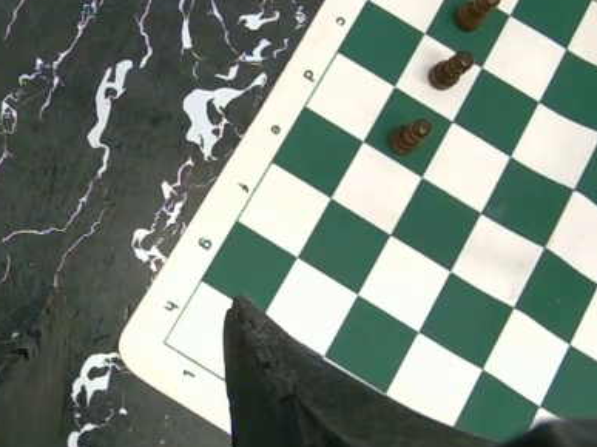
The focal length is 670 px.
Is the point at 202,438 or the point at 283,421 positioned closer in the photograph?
the point at 283,421

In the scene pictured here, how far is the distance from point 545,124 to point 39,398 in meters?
0.356

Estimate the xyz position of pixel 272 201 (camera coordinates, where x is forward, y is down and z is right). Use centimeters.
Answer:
(35.9, -1.2, -1.5)

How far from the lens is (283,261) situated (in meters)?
0.355

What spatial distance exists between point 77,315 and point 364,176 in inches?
6.65

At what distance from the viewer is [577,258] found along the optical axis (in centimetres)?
39.6

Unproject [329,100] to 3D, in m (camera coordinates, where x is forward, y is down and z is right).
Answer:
(0.375, -0.067, 0.015)

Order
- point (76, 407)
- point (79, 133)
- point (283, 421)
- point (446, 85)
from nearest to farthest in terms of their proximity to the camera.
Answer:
1. point (283, 421)
2. point (76, 407)
3. point (79, 133)
4. point (446, 85)

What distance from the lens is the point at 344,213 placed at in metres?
0.367

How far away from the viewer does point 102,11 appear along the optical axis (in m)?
0.353

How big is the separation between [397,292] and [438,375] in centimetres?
4.7

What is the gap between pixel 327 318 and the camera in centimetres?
35.6

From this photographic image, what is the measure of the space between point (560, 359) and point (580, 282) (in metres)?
0.043

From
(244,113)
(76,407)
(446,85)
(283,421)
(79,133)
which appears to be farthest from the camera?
(446,85)

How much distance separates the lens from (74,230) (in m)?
0.331

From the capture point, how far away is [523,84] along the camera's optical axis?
40.6 centimetres

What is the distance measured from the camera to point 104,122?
0.344 metres

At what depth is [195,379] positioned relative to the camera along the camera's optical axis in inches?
13.15

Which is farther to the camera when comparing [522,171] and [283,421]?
[522,171]

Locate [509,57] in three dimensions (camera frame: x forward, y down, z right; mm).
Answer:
(406, -93, 115)

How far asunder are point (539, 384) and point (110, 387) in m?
0.222

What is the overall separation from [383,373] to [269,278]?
0.250 feet

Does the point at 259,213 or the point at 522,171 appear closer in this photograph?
the point at 259,213
